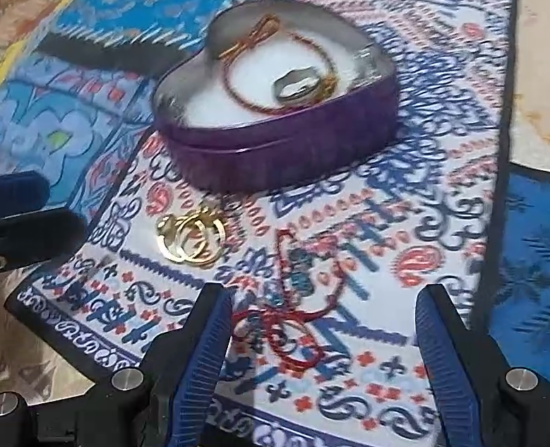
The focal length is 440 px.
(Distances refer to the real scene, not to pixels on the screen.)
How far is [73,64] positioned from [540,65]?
0.293m

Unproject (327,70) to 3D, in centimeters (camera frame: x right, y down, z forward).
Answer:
(2.2, -6.6, 18.1)

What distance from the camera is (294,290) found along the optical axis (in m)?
0.145

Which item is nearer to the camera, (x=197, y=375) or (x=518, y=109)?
(x=197, y=375)

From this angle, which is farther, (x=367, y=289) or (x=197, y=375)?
(x=367, y=289)

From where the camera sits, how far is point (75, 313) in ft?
0.519

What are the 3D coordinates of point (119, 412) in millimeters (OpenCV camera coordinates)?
(-29, 35, 72)

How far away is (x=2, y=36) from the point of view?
30.37 inches

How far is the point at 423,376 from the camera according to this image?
0.110 m

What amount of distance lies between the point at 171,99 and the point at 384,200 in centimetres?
9.7

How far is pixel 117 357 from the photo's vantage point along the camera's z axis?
0.142 m

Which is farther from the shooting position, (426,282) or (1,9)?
(1,9)

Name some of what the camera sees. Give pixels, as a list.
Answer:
- red cord bracelet (294, 308)

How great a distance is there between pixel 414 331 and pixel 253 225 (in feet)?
0.237

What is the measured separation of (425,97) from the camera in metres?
0.190

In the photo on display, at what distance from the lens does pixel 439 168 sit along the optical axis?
161 millimetres

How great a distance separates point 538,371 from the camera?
0.329 feet

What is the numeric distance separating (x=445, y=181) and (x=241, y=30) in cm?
12.6
